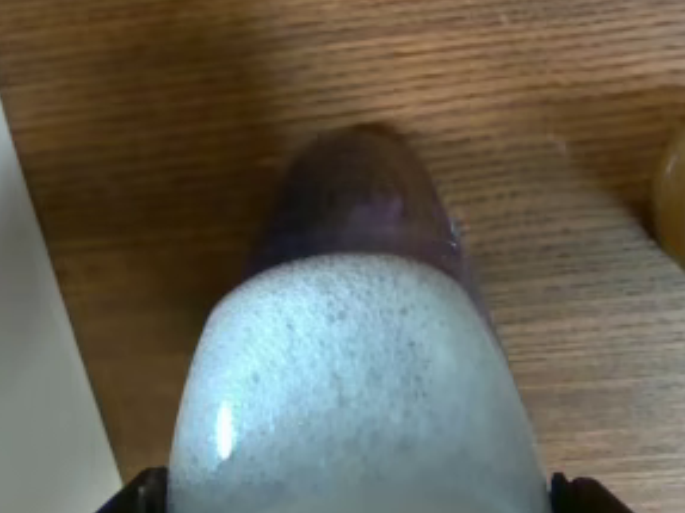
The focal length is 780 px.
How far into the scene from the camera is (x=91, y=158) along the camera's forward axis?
0.597ft

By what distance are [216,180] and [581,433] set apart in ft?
0.371

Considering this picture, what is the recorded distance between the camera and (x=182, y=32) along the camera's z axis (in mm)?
172

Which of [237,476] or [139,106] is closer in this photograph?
[237,476]

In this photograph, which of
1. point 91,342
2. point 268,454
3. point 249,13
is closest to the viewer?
point 268,454

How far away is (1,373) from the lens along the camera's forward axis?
153 millimetres

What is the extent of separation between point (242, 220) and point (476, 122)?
5.9cm

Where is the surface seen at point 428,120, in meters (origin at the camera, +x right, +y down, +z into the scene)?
(0.020, -0.031, 0.176)

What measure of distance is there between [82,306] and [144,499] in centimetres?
11.8

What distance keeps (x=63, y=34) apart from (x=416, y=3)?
79mm

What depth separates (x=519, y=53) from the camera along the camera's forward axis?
0.171m

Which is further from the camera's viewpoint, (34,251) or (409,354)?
(34,251)

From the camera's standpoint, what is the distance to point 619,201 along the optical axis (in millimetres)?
180

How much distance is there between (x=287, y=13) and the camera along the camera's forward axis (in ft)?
0.559

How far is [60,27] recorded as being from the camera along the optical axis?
6.81 inches

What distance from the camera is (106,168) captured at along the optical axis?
18.2 cm

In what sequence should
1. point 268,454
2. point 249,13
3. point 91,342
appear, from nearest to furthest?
point 268,454 < point 249,13 < point 91,342

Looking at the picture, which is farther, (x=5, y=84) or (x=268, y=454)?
(x=5, y=84)

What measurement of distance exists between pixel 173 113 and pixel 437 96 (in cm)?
6.1

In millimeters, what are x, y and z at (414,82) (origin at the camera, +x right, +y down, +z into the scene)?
(16, -40, 174)

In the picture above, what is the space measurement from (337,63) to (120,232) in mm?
65

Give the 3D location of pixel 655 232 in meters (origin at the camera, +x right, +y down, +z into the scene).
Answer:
(0.076, -0.006, 0.183)

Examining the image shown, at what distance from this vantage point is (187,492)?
86 millimetres
